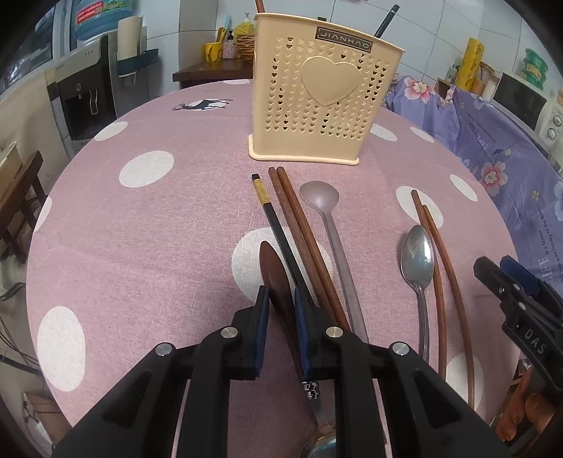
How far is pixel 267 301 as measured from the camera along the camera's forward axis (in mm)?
109

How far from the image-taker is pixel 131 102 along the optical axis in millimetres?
578

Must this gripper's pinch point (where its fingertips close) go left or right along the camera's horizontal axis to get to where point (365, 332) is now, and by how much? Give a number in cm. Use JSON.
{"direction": "right", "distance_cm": 5.6}

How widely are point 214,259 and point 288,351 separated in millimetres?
79

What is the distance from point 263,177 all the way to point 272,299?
0.13 metres

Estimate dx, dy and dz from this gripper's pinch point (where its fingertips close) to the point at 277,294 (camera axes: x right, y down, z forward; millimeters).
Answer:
(-2, -1, -8)

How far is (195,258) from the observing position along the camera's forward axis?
144 millimetres

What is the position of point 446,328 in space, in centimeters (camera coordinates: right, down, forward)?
(13.6, 7.6, 12.9)

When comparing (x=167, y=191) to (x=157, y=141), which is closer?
(x=167, y=191)

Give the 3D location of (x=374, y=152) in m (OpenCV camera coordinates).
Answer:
(0.136, -0.124, 0.279)

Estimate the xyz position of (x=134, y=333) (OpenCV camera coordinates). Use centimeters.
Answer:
(-9.5, 6.2, 10.4)

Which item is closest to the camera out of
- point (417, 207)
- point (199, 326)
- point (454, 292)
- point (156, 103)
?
point (199, 326)

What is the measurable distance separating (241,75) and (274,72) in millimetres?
635

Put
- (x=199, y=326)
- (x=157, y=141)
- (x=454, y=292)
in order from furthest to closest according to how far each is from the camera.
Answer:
(x=157, y=141) > (x=454, y=292) > (x=199, y=326)

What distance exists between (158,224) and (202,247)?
1.86 inches

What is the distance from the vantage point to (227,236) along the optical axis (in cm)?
15.9

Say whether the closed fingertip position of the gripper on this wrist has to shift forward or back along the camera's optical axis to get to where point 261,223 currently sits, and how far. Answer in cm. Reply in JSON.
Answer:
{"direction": "forward", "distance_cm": 4.0}

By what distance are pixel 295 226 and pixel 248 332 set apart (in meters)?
0.10

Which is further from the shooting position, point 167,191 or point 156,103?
point 156,103

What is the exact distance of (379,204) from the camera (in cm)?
20.6

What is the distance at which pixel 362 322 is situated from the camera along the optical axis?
5.11 inches

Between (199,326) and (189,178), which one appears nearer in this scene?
(199,326)

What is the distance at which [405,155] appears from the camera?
296 millimetres

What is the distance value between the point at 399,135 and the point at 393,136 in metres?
0.03

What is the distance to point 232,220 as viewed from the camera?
6.66 inches

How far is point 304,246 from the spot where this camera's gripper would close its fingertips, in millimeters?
41

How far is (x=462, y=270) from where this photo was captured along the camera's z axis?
16.7 centimetres
